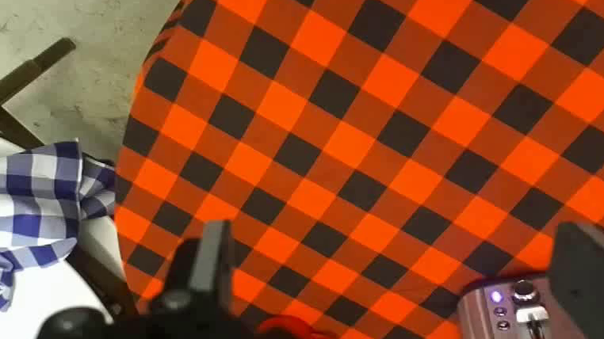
Check if the point at (x=456, y=113) is closer to camera than the point at (x=333, y=287).
a) Yes
b) No
a)
The point at (x=403, y=322): how much farther than the point at (x=574, y=132)?
a) 15.9 cm
b) 8.0 cm
c) 31.4 cm
a)
At what distance from the camera does the point at (x=66, y=221) appear?
a) 145.5 cm
b) 341.9 cm
c) 223.0 cm
d) 94.9 cm
d)
Could you estimate how far the point at (x=345, y=69) is from the camera?
a) 56.2 cm
b) 29.7 cm
a)
depth from camera for the point at (x=274, y=250)
a) 34.2 cm
b) 141.3 cm
c) 69.5 cm
d) 287.2 cm
c)
Straight-line distance, the point at (x=403, y=322) to the point at (x=66, y=221)?
a) 127.6 cm
b) 38.3 cm
c) 85.4 cm
d) 57.2 cm
d)
